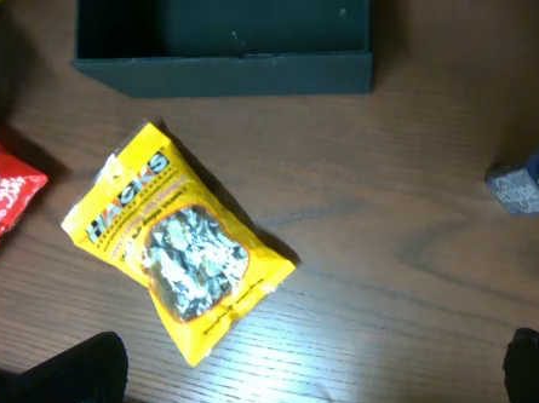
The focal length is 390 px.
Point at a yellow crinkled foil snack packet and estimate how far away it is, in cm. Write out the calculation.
Position in the image: (148, 222)
Endpoints: (102, 169), (242, 315)
Size in the image = √((242 − 102)² + (315 − 169)²) = 202 px
True size ≈ 16.4 cm
Distance = focal length × true size / size in the image = 390 × 16.4 / 202 = 31.7 cm
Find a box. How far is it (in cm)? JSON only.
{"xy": [161, 47], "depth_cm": 32.7}
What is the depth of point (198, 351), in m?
0.305
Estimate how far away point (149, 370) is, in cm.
33.2
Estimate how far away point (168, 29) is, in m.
0.327
